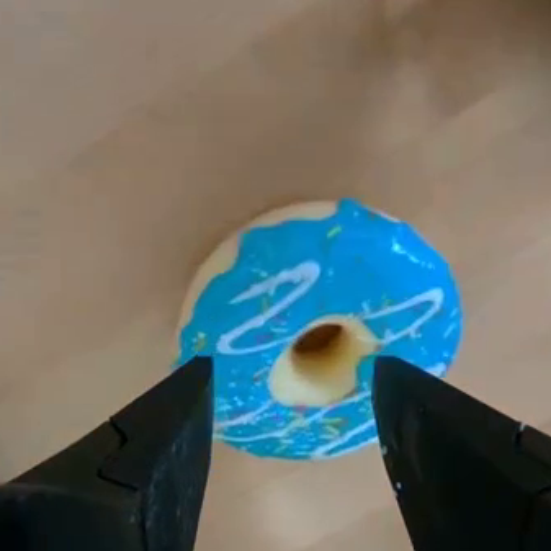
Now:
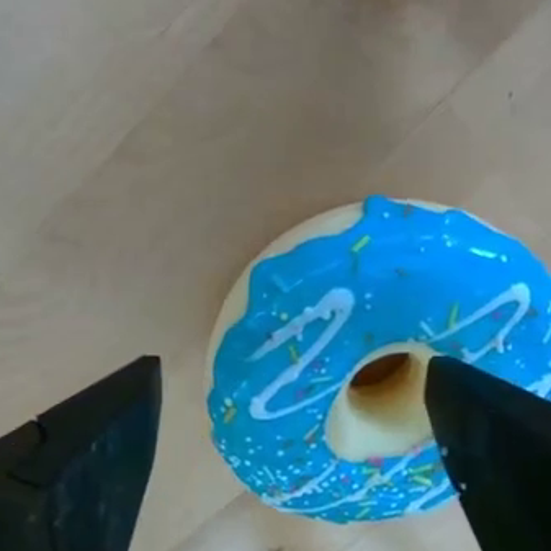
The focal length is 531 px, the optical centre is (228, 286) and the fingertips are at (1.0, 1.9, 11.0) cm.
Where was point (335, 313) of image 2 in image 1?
[303, 280]
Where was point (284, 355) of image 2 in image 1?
[256, 305]
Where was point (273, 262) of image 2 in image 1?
[262, 231]
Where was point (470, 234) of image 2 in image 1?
[412, 243]
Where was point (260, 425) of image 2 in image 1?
[222, 358]
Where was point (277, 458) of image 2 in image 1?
[227, 388]
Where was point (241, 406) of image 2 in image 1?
[210, 340]
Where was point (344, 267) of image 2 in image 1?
[318, 246]
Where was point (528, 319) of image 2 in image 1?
[437, 317]
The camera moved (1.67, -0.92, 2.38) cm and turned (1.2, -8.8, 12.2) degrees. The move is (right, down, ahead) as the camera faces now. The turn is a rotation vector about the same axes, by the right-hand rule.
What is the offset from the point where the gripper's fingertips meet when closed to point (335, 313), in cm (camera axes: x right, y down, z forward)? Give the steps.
Same point in image 1: (303, 280)
Lens distortion: small
Without the rotation = (303, 280) rotated by (-1.2, 8.8, -12.2) degrees = (386, 266)
Disparity in x = 386 - 335 = 51 px
Pixels from centre = 386 - 228 = 158 px
Depth = (focal length * move right - pixels from centre * move ahead) / disparity = (531 * 1.67 - 158 * 2.38) / 51 = (886.77 - 376.04) / 51 = 510.73 / 51 = 10.0 cm
Right of the camera = (x - centre x) * depth / focal length = (335 - 228) * 10.0 / 531 = 2.0 cm
Down from the camera = (y - centre y) * depth / focal length = (313 - 286) * 10.0 / 531 = 0.5 cm
From the fingertips = (right, down, depth) - fingertips = (2.0, 0.5, 10.0) - (1.0, 1.9, 11.0) = (1.0, -1.4, -1.0) cm
Would the fingertips close on that exact spot? maybe
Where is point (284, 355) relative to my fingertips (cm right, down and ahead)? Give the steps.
Same point in image 1: (256, 305)
Lens distortion: small
Without the rotation = (256, 305) rotated by (-1.2, 8.8, -12.2) degrees = (343, 301)
Disparity in x = 343 - 284 = 59 px
Pixels from centre = 343 - 228 = 115 px
Depth = (focal length * move right - pixels from centre * move ahead) / disparity = (531 * 1.67 - 115 * 2.38) / 59 = (886.77 - 273.7) / 59 = 613.07 / 59 = 10.4 cm
Right of the camera = (x - centre x) * depth / focal length = (284 - 228) * 10.4 / 531 = 1.1 cm
Down from the camera = (y - centre y) * depth / focal length = (355 - 286) * 10.4 / 531 = 1.4 cm
From the fingertips = (right, down, depth) - fingertips = (1.1, 1.4, 10.4) - (1.0, 1.9, 11.0) = (0.1, -0.5, -0.6) cm
Would the fingertips close on that exact spot? yes
